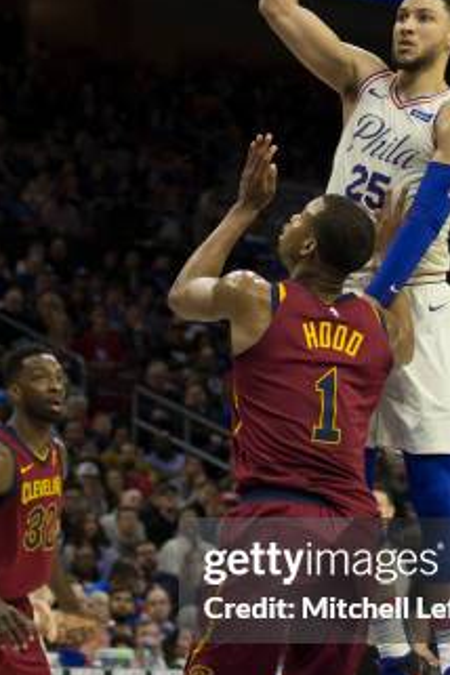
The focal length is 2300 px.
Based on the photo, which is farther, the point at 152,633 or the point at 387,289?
the point at 152,633

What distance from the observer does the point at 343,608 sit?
787 cm

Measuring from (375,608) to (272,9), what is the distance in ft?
7.10

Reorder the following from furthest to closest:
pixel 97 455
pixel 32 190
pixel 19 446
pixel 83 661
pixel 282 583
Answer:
pixel 32 190, pixel 97 455, pixel 83 661, pixel 19 446, pixel 282 583

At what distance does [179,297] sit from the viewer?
7734 mm

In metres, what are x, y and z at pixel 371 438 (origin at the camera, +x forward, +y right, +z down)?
(8.38, 0.53, 0.37)

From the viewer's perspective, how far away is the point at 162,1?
33655 millimetres

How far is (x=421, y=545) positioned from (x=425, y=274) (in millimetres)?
972

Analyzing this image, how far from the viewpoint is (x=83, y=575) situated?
1673cm

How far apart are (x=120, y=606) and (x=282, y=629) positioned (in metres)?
8.51

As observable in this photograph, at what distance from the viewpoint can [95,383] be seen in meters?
22.4

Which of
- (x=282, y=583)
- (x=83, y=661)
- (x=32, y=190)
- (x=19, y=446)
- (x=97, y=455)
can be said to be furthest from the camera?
(x=32, y=190)

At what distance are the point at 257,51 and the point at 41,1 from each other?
12.8 ft

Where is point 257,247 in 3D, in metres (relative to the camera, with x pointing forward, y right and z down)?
(27.06, 0.38, -1.06)

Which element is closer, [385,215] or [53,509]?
[385,215]

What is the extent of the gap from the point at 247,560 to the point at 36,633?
279 cm

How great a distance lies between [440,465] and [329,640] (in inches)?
30.9

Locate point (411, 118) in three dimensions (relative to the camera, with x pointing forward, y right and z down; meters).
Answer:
(8.22, 0.66, -0.78)

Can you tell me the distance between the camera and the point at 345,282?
8503 mm

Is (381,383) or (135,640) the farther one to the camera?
(135,640)

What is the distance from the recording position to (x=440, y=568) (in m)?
8.20

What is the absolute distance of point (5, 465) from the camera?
9752mm

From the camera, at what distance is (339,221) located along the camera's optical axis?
769 cm
